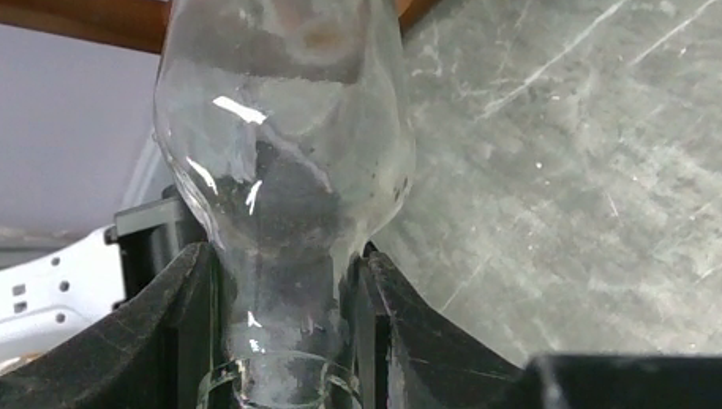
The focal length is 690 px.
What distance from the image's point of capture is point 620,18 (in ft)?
1.13

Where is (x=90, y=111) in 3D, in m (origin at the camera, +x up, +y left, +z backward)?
(0.094, 0.273, -0.673)

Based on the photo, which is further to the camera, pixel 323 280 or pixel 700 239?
pixel 700 239

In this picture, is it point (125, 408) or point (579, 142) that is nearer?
point (125, 408)

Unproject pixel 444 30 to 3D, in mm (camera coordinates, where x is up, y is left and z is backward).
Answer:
(108, -51, -427)

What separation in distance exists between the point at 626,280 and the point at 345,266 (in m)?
0.24

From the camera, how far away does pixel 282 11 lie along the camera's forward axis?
0.14 m

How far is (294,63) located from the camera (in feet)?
0.46

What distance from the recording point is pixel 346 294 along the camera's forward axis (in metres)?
0.13

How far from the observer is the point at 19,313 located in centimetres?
39.1

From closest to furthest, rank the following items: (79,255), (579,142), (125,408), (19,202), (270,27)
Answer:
(125,408) → (270,27) → (579,142) → (79,255) → (19,202)

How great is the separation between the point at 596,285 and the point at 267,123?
260 mm

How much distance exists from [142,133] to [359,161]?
63.3 cm

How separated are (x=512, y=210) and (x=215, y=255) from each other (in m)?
0.27

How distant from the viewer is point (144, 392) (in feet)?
0.28

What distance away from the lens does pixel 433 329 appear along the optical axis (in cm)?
9.8

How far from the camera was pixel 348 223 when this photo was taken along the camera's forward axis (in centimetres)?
13.9

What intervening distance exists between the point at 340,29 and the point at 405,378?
0.09 metres

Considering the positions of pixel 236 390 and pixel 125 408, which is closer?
pixel 125 408

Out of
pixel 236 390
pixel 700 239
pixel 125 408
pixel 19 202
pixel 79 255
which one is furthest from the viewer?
pixel 19 202

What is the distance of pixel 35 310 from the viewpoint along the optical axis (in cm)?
38.9

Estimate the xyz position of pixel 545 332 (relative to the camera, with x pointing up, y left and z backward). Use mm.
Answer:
(-67, -96, -369)

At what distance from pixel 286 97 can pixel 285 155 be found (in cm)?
1.2
